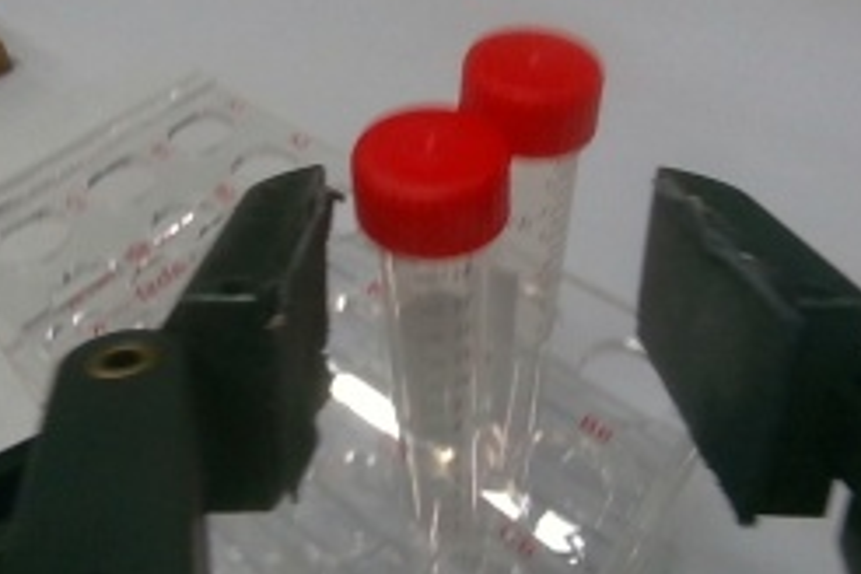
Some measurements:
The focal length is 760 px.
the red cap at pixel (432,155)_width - 2 cm
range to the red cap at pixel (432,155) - 10 cm
